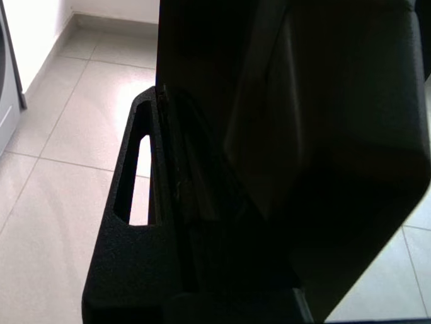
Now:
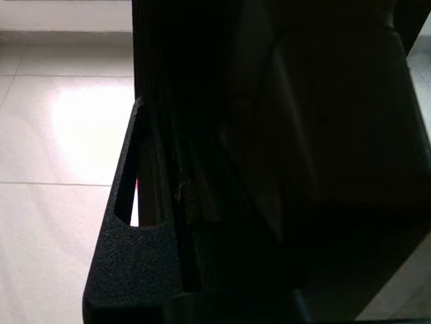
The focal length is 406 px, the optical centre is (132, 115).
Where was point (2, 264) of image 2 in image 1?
[65, 243]
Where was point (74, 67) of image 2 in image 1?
[148, 59]
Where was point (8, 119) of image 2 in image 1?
[80, 102]
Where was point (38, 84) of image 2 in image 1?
[112, 71]
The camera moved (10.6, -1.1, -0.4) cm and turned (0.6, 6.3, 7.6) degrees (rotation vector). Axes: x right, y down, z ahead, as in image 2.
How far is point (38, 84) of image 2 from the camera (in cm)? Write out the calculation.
Match in image 1: (112, 71)
Lens distortion: small
Corrected for the turn = (112, 71) rotated by (-0.6, -6.3, -7.6) degrees = (62, 81)
Parallax in x = 62 − 38 = 24 px
Pixels from centre = 62 − 132 = -70 px
Depth = (focal length × move right − pixels from centre × move ahead) ÷ parallax = (406 × 10.6 − (-70) × (-0.4)) ÷ 24 = (4303.6 − 28) ÷ 24 = 4275.6 ÷ 24 = 178.2 cm
